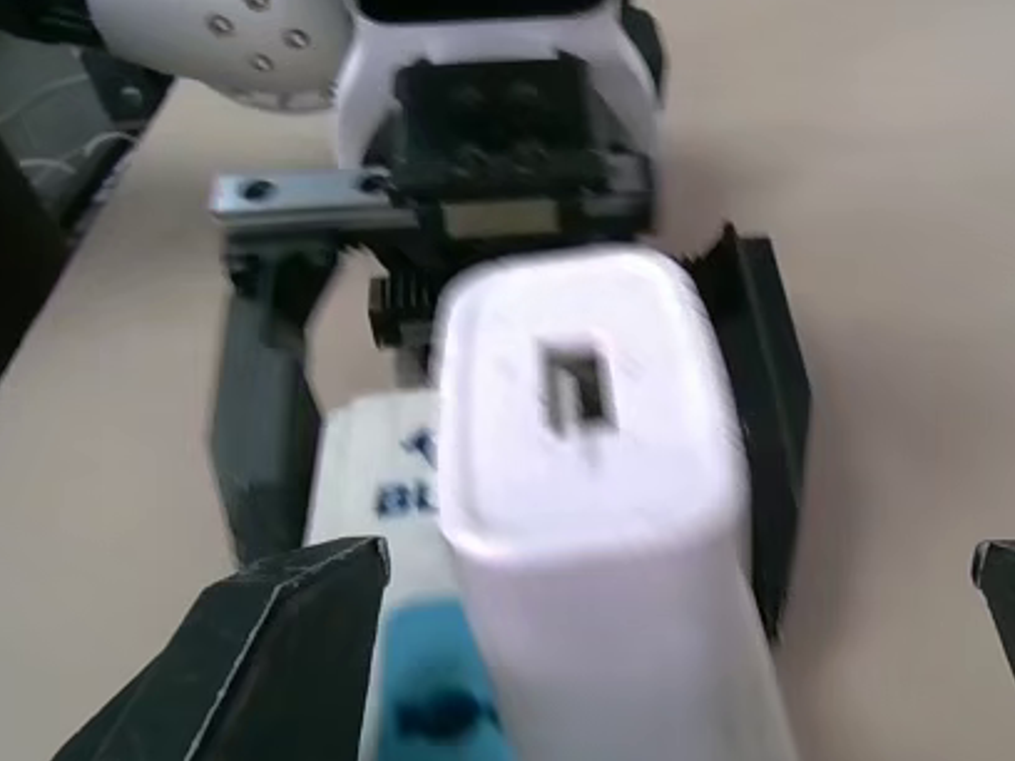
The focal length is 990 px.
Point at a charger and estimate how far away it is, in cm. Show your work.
Pixel: (593, 486)
Opposite edges: (452, 557), (748, 545)
Apparent span = sqrt((748 - 452)^2 + (557 - 545)^2) = 296 px
Actual span: about 2.4 cm
Depth = focal length * actual span / apparent span = 990 * 2.4 / 296 = 8.0 cm
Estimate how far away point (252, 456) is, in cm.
14.5
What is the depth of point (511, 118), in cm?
16.7
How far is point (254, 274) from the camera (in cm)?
16.3
